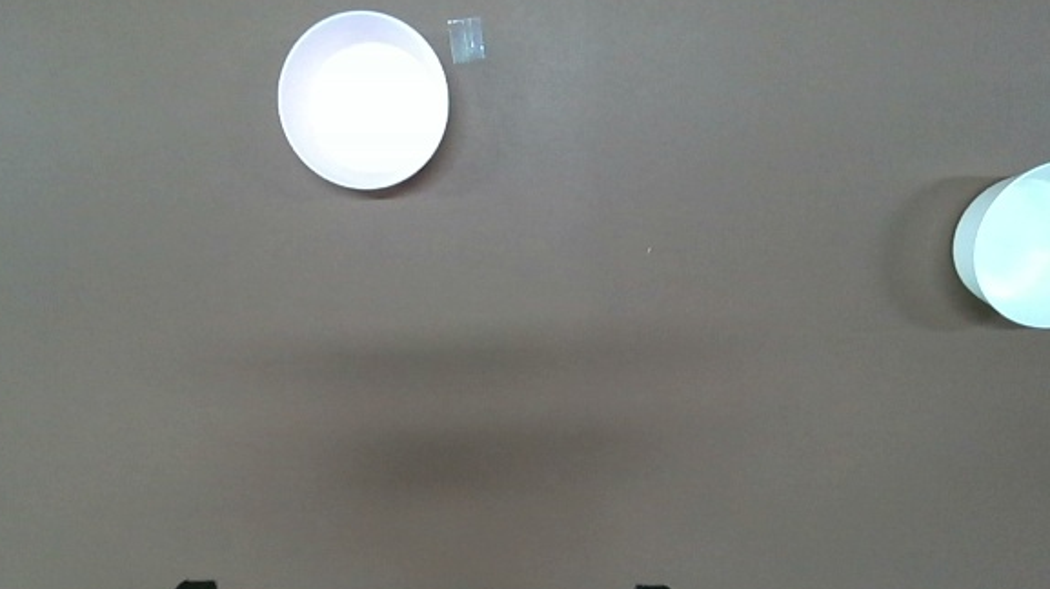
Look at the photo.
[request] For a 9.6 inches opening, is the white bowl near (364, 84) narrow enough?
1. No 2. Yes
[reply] 2.
